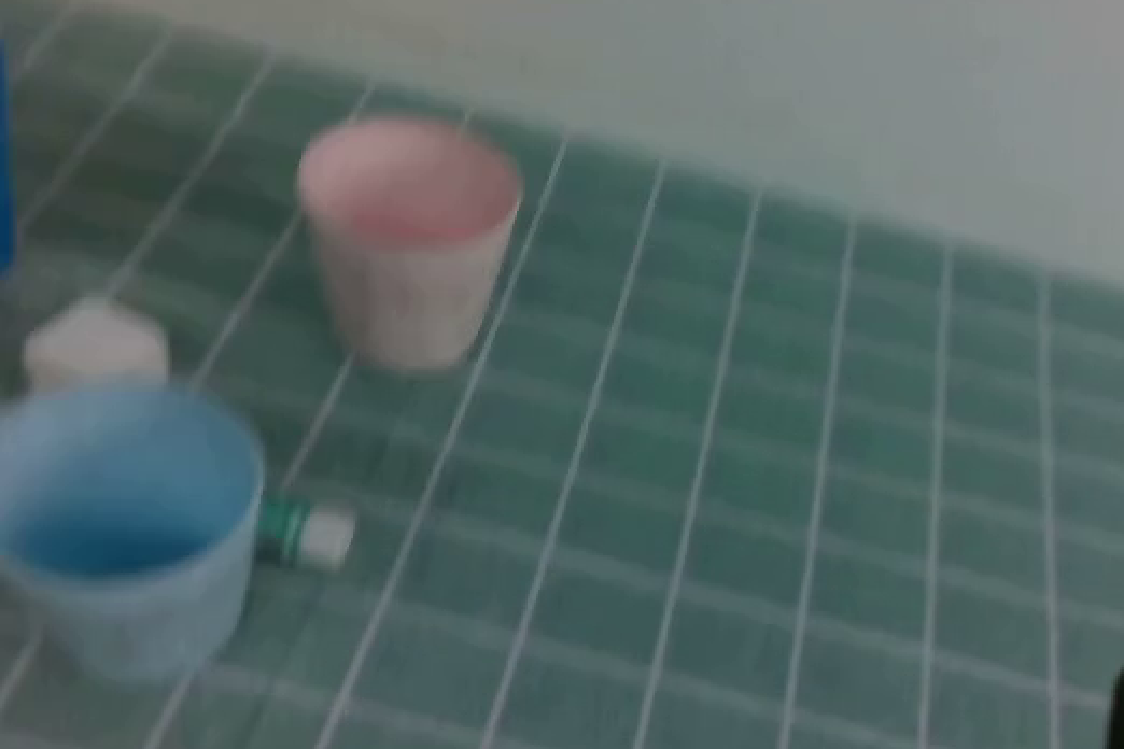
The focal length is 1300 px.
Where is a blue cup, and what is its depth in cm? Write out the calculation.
Position in the image: (132, 481)
Endpoints: (131, 384), (131, 681)
Size in the image = 681 - 384 = 297 px
Physical size ~ 9.4 cm
Depth = focal length * physical size / size in the image = 1300 * 9.4 / 297 = 41.1 cm
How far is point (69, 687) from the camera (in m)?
0.410
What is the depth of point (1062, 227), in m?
0.649
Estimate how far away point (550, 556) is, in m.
0.477
